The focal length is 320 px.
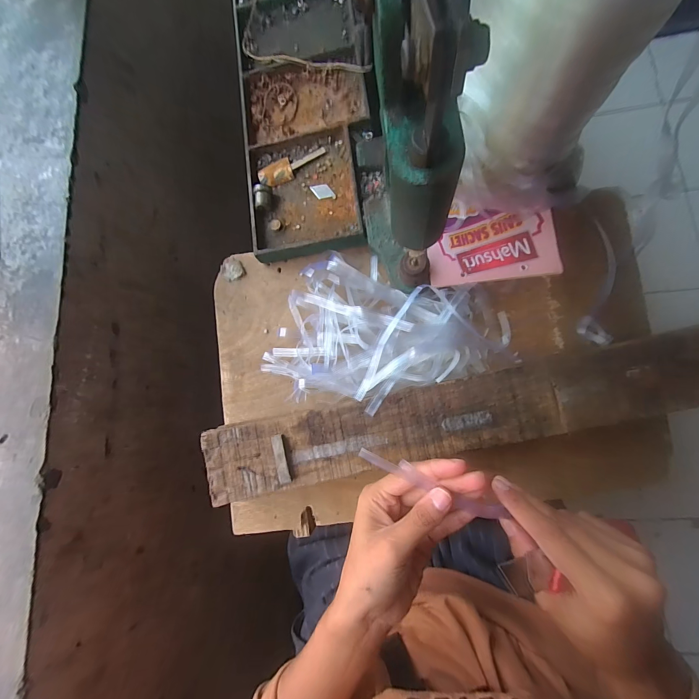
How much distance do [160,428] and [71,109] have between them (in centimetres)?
37.6

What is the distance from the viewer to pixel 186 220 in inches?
20.91

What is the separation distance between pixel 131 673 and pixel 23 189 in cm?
52.9

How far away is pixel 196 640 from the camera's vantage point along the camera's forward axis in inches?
18.24

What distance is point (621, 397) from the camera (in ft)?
0.951

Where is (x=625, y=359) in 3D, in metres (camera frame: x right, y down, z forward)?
(0.248, 0.009, 0.290)

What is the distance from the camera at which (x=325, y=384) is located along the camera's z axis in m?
0.327

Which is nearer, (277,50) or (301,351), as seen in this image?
(301,351)

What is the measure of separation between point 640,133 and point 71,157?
1530mm

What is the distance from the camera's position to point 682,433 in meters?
0.851

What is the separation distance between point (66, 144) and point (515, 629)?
65.7 cm

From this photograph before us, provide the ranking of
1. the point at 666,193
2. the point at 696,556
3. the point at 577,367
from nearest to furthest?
the point at 577,367 → the point at 696,556 → the point at 666,193

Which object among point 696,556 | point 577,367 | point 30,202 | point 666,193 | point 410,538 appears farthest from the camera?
point 666,193

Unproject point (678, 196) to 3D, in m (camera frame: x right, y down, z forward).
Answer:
(1.025, -0.477, 1.008)

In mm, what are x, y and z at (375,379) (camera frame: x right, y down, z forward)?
(25, 29, 309)

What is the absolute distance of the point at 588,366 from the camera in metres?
0.293

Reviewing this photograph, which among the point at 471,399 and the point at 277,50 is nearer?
the point at 471,399

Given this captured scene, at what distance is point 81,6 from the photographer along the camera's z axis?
0.369 metres

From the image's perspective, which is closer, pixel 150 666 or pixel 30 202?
pixel 30 202

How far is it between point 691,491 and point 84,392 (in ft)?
4.249

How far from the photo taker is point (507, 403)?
296mm

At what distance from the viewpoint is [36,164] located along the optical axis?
0.342 meters

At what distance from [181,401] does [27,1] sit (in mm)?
514
